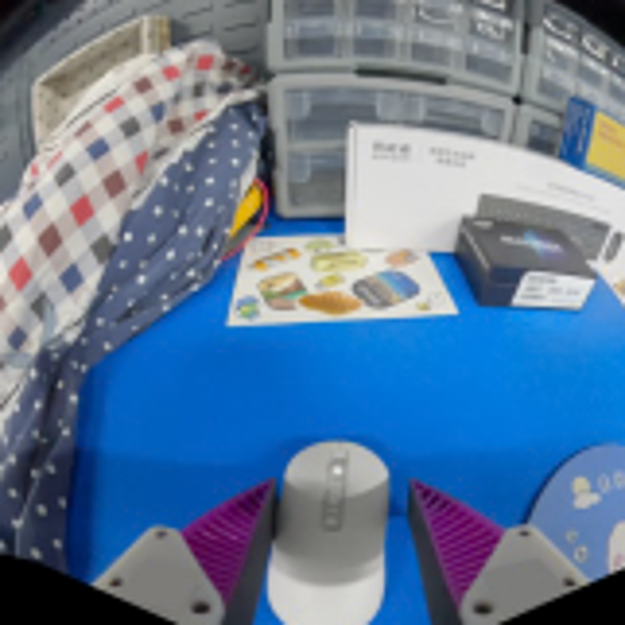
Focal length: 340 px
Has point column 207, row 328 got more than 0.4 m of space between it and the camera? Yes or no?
no

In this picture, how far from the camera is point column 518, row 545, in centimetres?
7.3

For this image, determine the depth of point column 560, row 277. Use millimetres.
272

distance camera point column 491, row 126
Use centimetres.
31.6

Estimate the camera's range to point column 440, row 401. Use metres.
0.231

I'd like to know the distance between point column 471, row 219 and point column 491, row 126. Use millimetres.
130

